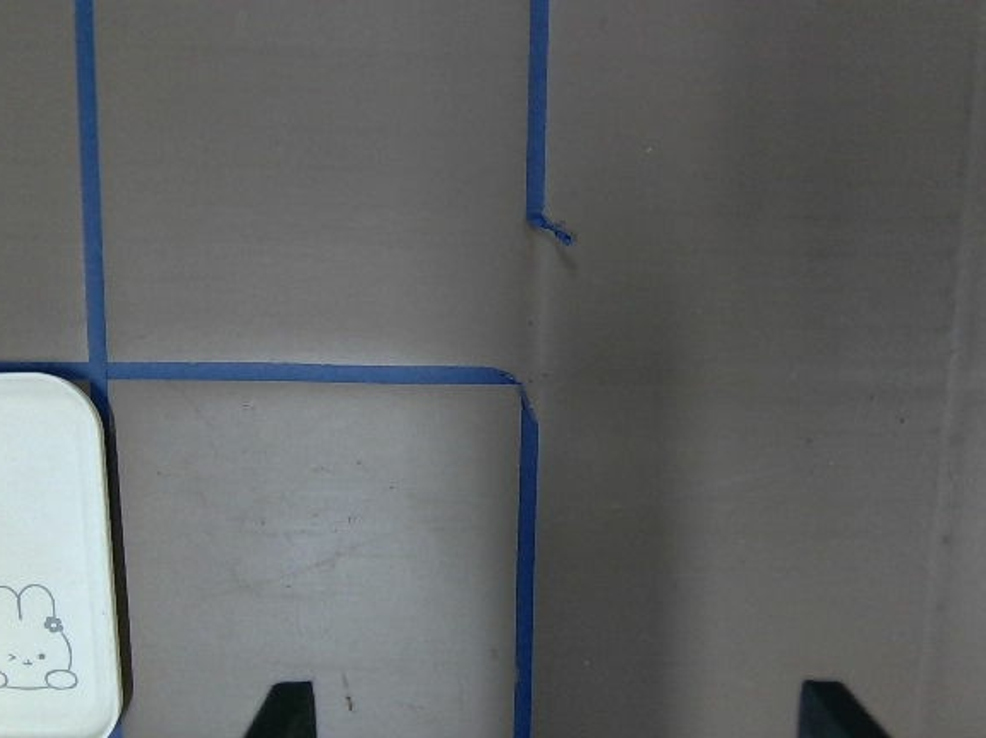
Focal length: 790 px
From this vantage point, how far off is the tray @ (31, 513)?
Answer:
17.6 inches
teleop check: sideways distance from claw to the tray?
Answer:
left 11.1 inches
